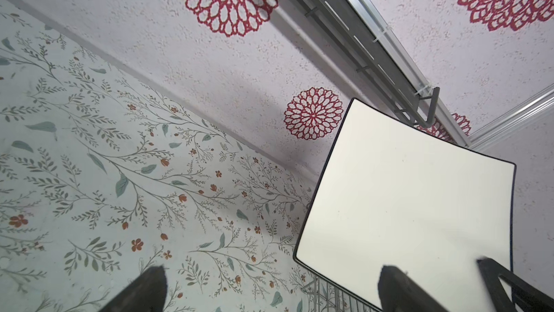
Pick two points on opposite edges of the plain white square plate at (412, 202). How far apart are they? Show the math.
True span: about 21.7 cm
Edges: (318, 184), (511, 260)
Apparent span = sqrt((511 - 318)^2 + (260 - 184)^2) = 207 px
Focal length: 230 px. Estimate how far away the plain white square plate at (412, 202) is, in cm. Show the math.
Depth = focal length * true span / apparent span = 230 * 21.7 / 207 = 24.1 cm
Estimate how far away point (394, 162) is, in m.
0.28
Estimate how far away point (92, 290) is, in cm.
27.1
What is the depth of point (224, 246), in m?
0.42
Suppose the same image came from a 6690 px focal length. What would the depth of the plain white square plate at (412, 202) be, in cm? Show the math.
Depth = focal length * true span / apparent span = 6690 * 21.7 / 207 = 701.3 cm
